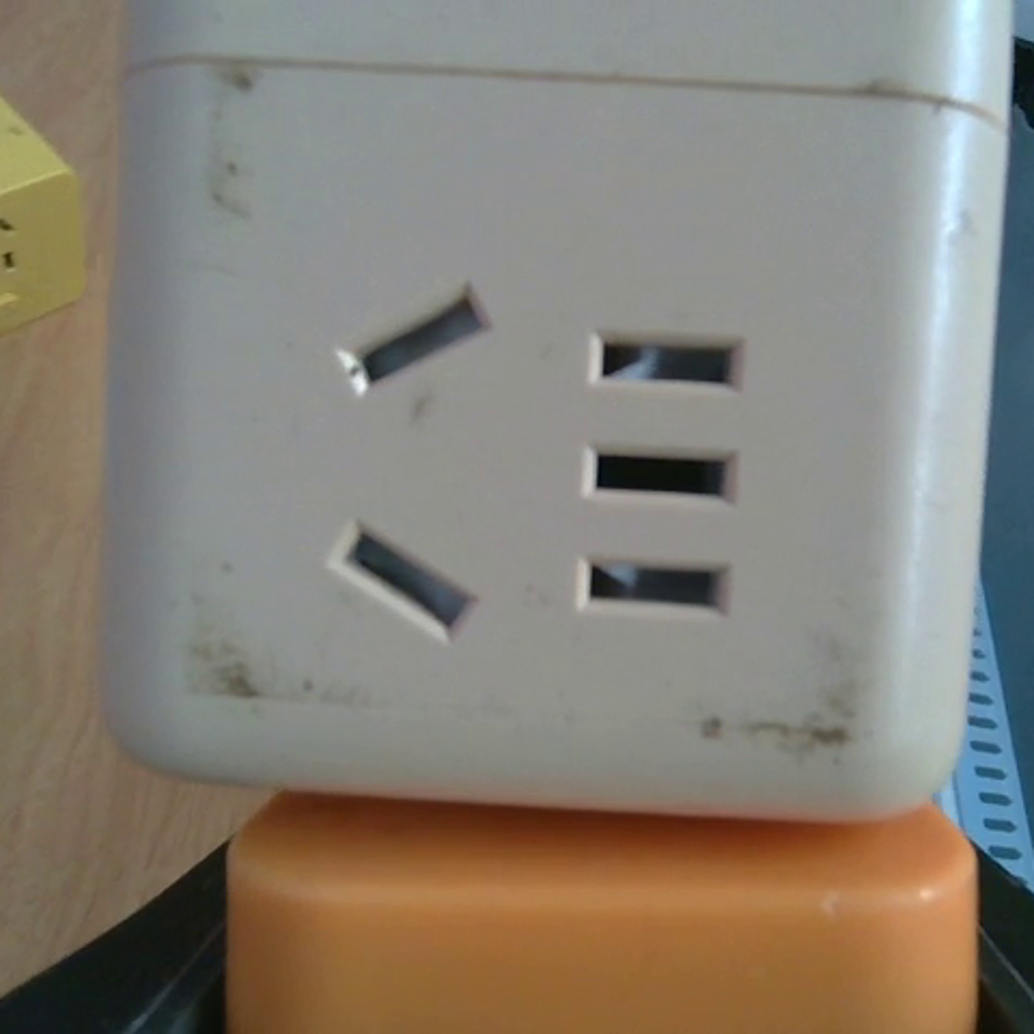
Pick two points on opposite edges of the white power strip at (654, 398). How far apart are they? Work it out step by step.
Real size ≈ 5.4 cm
Endpoints: (110, 372), (986, 415)
Size in the image = √((986 - 110)² + (415 - 372)²) = 877 px
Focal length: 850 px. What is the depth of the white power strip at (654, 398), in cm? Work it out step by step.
Distance from the camera = focal length · real size / size in the image = 850 · 5.4 / 877 = 5.2 cm
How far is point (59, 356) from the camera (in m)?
0.268
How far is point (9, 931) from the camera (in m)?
0.205
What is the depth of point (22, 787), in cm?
21.7
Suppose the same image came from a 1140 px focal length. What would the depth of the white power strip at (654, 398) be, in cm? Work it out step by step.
Distance from the camera = focal length · real size / size in the image = 1140 · 5.4 / 877 = 7.0 cm
